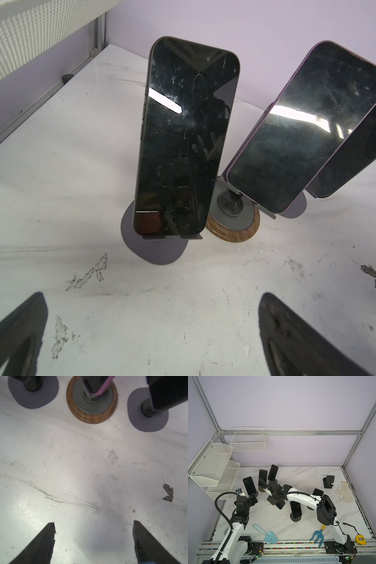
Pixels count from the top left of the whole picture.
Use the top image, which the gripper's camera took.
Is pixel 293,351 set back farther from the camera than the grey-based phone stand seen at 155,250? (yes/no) no
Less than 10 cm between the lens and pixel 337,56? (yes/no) no
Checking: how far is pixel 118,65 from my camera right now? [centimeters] 40.3 cm
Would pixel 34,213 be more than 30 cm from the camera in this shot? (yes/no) no
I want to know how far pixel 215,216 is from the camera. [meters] 0.284 m
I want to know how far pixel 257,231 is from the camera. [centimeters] 30.7 cm
